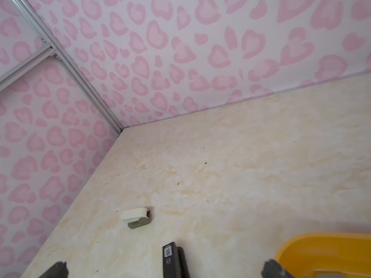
In order to align with the yellow tray at (361, 245), should the arm translate left or right? For alignment with the yellow tray at (361, 245), the direction of travel is right.
How much more forward travel do the fingers need to be level with the yellow tray at (361, 245)? Projected onto the approach axis, the distance from the fingertips to the yellow tray at (361, 245) comes to 8.3 centimetres.
